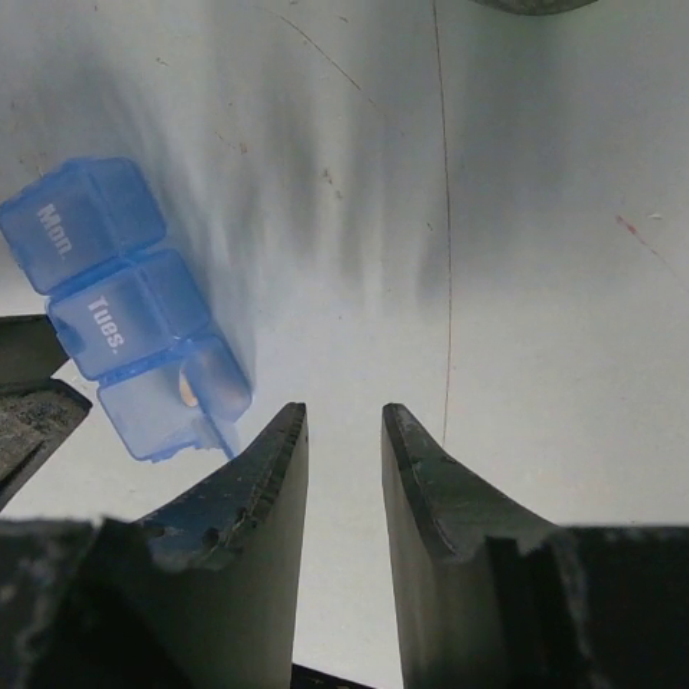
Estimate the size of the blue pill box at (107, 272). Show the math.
True size: about 8.6 cm
Opposite edges: (55, 171), (198, 447)
Size in pixels = sqrt((198 - 55)^2 + (447 - 171)^2) = 311 px
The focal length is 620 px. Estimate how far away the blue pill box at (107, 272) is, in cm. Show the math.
Distance = focal length * true size / size in pixels = 620 * 8.6 / 311 = 17.1 cm
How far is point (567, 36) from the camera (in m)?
0.125
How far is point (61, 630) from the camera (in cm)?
3.3
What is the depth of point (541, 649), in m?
0.044
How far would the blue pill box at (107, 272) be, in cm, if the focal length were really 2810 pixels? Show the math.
Distance = focal length * true size / size in pixels = 2810 * 8.6 / 311 = 77.7 cm
